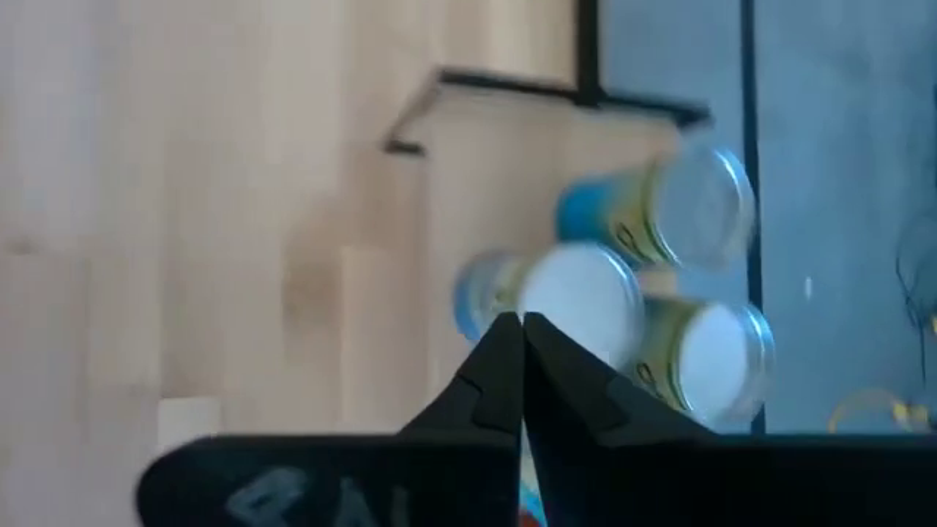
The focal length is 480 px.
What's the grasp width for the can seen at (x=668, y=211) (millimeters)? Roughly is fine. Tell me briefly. Approximately 54 millimeters.
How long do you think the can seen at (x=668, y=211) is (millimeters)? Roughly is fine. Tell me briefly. close to 117 millimeters
